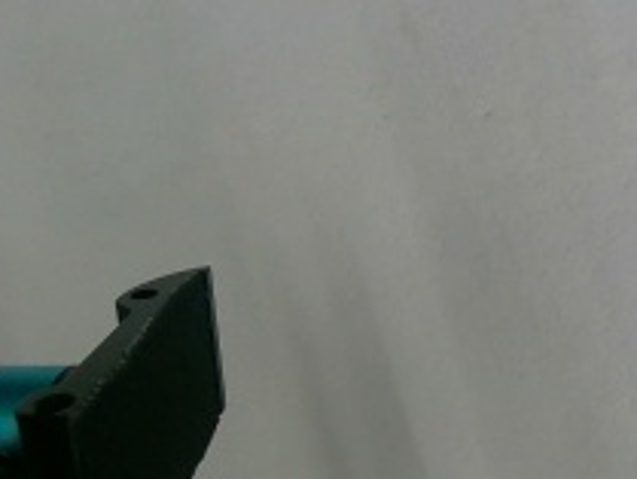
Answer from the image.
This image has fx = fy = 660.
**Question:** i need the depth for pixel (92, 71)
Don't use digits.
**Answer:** eighteen centimetres

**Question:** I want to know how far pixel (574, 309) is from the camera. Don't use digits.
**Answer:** seventeen centimetres

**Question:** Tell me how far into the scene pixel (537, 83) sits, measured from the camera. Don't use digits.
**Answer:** eighteen centimetres

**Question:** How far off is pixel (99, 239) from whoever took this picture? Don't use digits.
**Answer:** eighteen centimetres

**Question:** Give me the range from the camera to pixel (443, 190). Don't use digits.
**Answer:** seventeen centimetres

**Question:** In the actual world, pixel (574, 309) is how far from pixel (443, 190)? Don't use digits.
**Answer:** five centimetres

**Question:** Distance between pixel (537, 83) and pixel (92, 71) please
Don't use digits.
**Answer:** twelve centimetres

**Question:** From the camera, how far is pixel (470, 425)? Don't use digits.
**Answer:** sixteen centimetres

